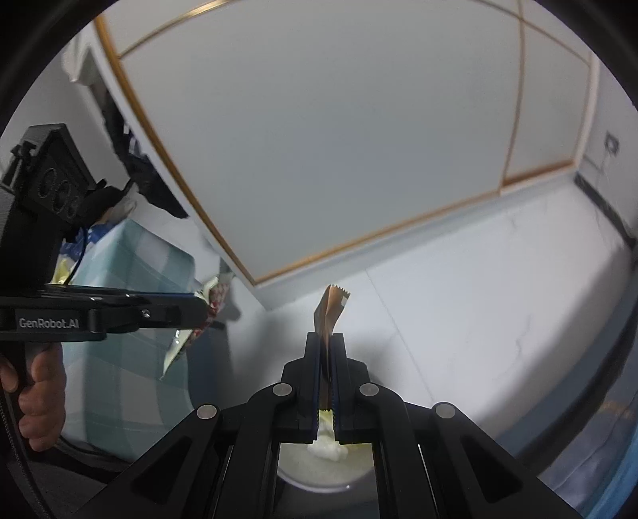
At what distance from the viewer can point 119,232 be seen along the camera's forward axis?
32.1 cm

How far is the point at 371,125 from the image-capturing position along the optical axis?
344 mm

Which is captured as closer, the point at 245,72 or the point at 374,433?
the point at 374,433

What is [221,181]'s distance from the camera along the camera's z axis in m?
0.34

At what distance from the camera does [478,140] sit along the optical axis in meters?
0.41

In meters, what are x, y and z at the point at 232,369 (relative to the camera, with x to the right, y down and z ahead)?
(-0.242, 0.245, 0.579)

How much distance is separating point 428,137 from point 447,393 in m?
0.53

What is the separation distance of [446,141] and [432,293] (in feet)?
1.21

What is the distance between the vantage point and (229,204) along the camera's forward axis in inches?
15.03

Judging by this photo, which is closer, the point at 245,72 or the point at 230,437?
the point at 230,437

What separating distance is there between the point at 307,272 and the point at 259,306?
0.19 meters

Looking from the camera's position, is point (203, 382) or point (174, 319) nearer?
point (174, 319)

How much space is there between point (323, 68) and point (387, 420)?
1.253 feet

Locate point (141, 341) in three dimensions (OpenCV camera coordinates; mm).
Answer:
(-291, 103, 298)

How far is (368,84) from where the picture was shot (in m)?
0.28

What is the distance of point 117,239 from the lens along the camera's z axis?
1.015 feet

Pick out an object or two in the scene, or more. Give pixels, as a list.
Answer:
- brown wrapper [331,315]

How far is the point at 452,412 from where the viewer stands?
0.06 meters
